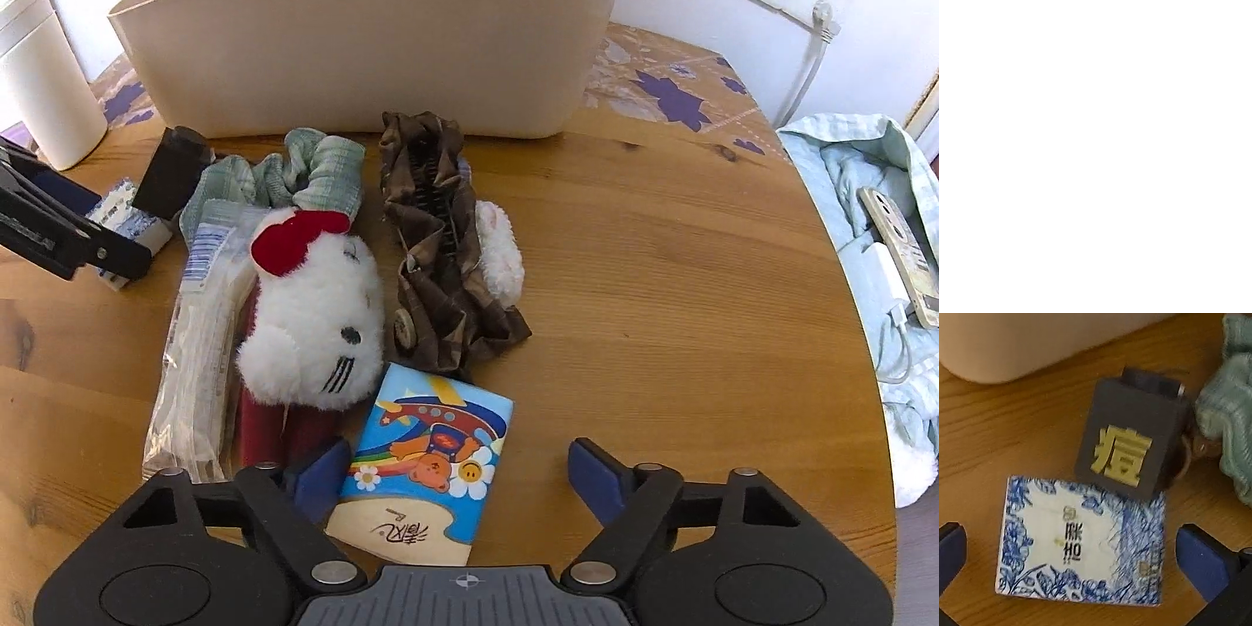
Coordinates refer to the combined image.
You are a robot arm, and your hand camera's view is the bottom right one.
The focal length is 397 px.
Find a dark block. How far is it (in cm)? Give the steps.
Pixel: (1129, 440)
Edges: (1119, 494), (1151, 373)
Apparent size = √((1151 - 1119)² + (494 - 373)²) = 125 px
Real size ≈ 4.8 cm
Depth = focal length · real size / apparent size = 397 · 4.8 / 125 = 15.2 cm
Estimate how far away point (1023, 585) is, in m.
0.140
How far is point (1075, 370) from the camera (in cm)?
19.0
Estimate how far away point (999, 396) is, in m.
0.183
